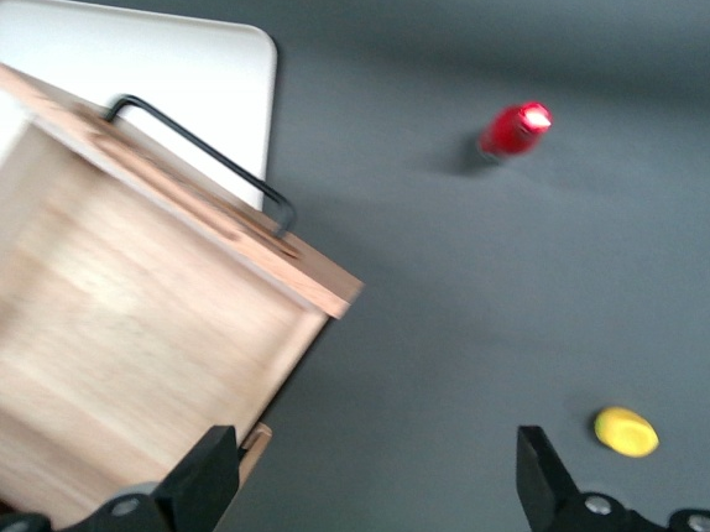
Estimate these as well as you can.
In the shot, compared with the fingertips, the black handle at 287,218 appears higher.
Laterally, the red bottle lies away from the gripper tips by 5 in to the right.
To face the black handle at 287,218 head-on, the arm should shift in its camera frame up.
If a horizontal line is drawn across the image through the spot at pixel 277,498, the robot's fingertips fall above it.
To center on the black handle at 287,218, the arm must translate left.
